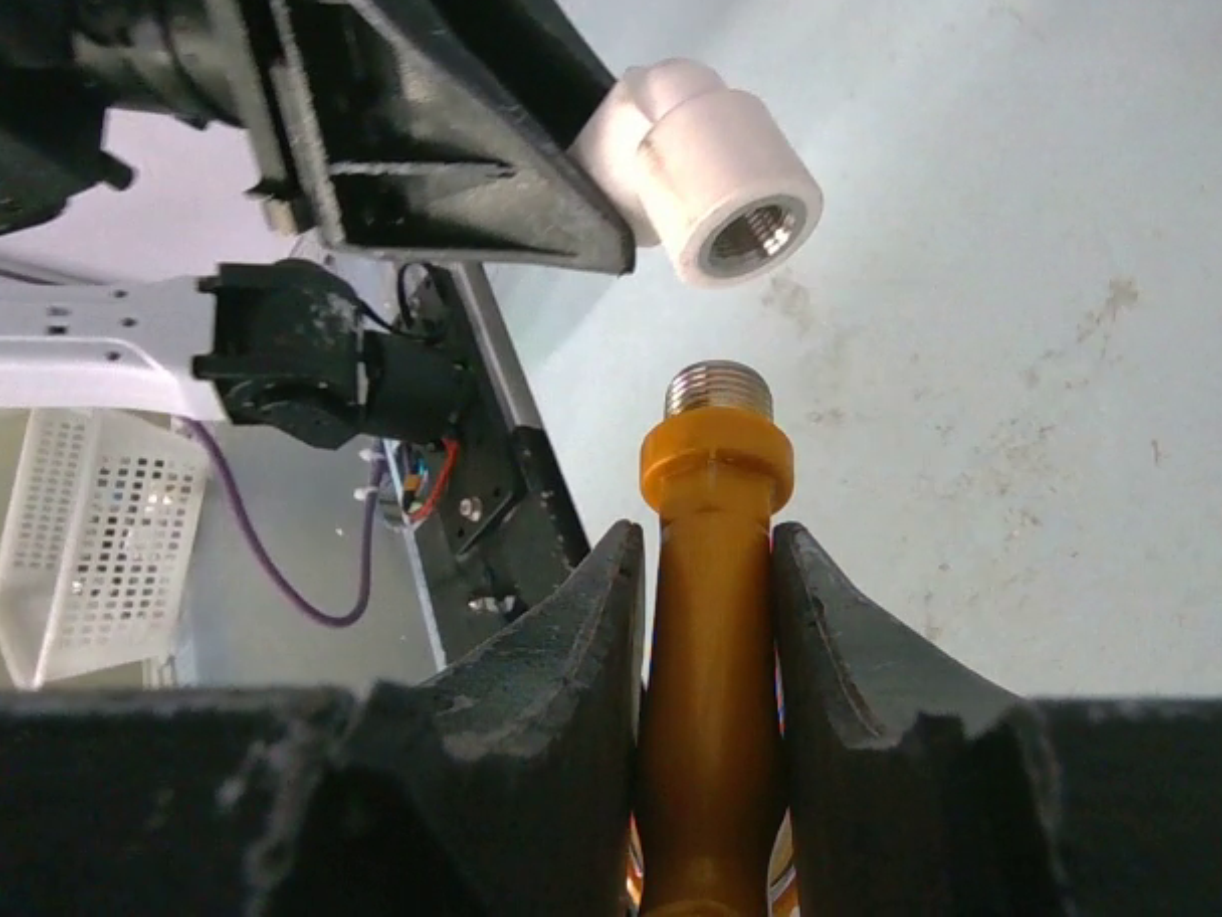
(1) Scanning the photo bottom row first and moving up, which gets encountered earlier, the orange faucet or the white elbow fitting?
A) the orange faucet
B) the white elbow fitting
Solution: A
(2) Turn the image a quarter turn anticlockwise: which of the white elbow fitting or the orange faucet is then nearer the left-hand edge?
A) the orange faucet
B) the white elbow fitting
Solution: B
